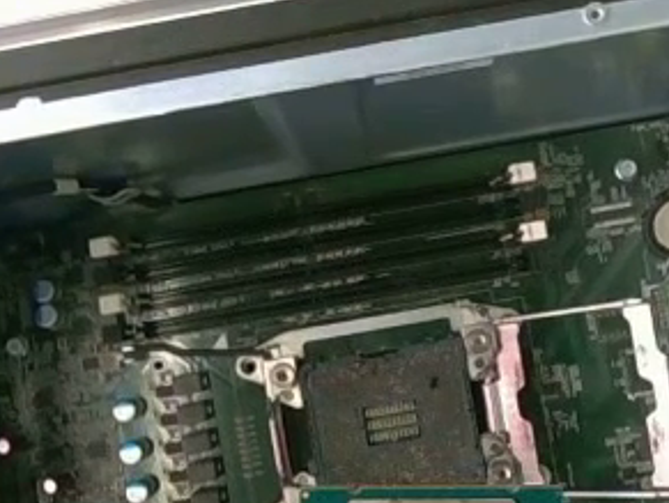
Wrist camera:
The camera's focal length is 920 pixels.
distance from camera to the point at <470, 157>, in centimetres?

The range from the camera to the point at <470, 157> is 33 cm.

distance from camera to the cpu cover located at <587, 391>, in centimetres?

The range from the camera to the cpu cover located at <587, 391> is 32 cm.

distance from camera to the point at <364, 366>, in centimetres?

The range from the camera to the point at <364, 366> is 32 cm.

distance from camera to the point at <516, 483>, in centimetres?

The range from the camera to the point at <516, 483> is 31 cm.

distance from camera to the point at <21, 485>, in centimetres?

The range from the camera to the point at <21, 485> is 33 cm.

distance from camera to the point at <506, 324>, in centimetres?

The range from the camera to the point at <506, 324> is 32 cm.

